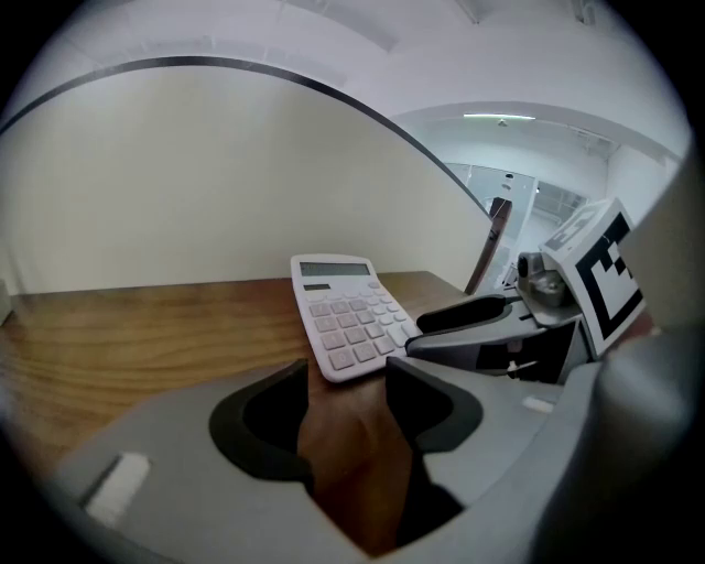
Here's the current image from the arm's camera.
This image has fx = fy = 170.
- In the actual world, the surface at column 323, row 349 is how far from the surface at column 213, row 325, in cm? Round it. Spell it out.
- Eleven centimetres.
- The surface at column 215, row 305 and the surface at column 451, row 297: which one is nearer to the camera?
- The surface at column 215, row 305.
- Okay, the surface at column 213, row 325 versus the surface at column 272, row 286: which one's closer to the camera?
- The surface at column 213, row 325.
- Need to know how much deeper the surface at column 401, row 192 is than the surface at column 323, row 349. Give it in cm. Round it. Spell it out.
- Fourteen centimetres.
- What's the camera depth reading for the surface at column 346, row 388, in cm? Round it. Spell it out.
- Eleven centimetres.
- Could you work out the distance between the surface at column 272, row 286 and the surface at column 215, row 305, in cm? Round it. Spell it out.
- Eight centimetres.
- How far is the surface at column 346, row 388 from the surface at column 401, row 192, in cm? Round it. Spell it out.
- Thirty centimetres.
